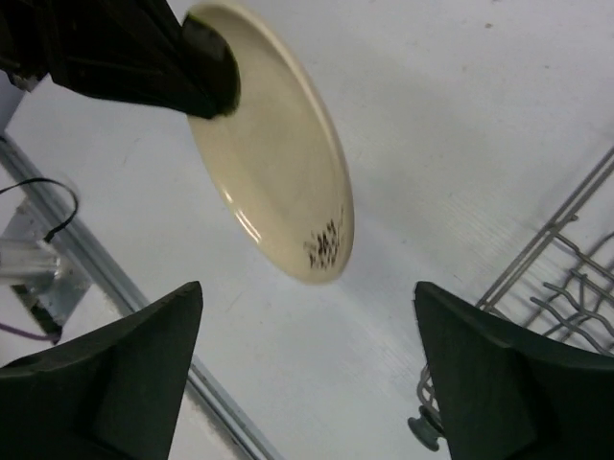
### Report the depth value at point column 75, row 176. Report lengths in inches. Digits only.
22.1

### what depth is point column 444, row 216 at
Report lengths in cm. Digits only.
37.0

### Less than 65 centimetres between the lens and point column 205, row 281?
Yes

